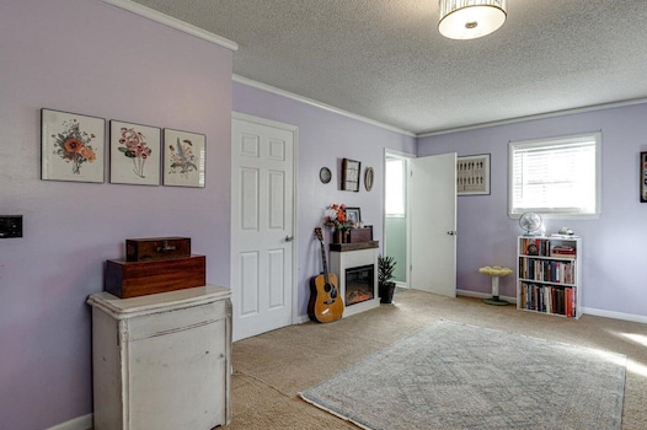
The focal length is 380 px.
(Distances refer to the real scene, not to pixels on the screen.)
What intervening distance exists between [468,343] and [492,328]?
0.62 meters

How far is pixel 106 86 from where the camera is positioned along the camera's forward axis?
2.20m

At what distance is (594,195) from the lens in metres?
4.32

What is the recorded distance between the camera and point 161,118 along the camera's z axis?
2431 millimetres

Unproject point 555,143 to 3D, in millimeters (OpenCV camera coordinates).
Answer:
(2856, -883, 4593)

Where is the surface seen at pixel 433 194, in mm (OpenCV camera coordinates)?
(1593, -290, 5405)

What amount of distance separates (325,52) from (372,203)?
8.10 ft

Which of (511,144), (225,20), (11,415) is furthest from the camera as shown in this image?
(511,144)

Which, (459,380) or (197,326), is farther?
(459,380)

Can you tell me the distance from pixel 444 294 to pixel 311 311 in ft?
7.20

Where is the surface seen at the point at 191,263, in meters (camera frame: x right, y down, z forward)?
(-0.75, 0.28, 2.14)

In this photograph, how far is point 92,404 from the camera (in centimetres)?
211

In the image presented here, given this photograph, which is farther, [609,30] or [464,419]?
[609,30]

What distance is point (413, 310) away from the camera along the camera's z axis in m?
4.54

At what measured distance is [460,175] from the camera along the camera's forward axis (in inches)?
214

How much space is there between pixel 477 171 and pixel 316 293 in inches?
116

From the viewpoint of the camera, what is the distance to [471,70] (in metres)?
3.28

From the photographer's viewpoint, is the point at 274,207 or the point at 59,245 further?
the point at 274,207

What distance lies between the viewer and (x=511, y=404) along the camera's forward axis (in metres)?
2.27

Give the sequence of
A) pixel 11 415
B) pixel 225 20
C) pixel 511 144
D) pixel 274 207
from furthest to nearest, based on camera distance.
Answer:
1. pixel 511 144
2. pixel 274 207
3. pixel 225 20
4. pixel 11 415

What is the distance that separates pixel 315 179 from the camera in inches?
167

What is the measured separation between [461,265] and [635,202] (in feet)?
7.02

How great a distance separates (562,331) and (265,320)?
298 cm
